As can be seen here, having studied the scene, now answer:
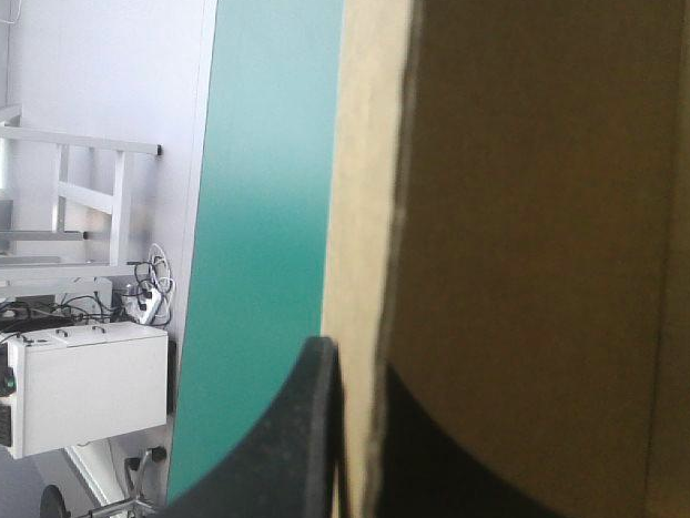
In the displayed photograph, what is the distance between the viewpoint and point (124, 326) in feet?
8.590

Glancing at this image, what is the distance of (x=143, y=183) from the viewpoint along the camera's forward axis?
277.5cm

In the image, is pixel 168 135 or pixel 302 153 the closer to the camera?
pixel 302 153

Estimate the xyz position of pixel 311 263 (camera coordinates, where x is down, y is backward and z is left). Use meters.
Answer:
(0.003, -0.418, 0.026)

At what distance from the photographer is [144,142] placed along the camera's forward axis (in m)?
2.716

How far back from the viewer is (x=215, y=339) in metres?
0.538

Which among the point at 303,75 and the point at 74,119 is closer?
the point at 303,75

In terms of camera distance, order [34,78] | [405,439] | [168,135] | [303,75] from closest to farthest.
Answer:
[405,439] → [303,75] → [168,135] → [34,78]

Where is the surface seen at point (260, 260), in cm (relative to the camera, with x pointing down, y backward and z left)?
(0.1, -47.1, 7.3)

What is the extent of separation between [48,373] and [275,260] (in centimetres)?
207.3

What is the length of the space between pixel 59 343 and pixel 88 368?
153 millimetres

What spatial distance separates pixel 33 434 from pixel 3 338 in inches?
17.43

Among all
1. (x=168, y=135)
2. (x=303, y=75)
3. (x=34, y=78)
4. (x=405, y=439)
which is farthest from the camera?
(x=34, y=78)

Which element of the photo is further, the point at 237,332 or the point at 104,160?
the point at 104,160

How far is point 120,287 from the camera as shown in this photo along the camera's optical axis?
114.44 inches

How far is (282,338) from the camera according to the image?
45.0 centimetres

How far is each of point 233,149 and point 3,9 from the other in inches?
173.29

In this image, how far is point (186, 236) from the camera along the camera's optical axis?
243.1cm

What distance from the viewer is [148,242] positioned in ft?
9.044

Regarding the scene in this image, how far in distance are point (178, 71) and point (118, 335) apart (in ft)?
3.966

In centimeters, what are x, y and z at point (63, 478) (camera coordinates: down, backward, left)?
(135.3, -347.0, 173.4)

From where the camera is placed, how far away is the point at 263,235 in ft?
1.526

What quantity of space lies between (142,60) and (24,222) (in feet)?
6.119
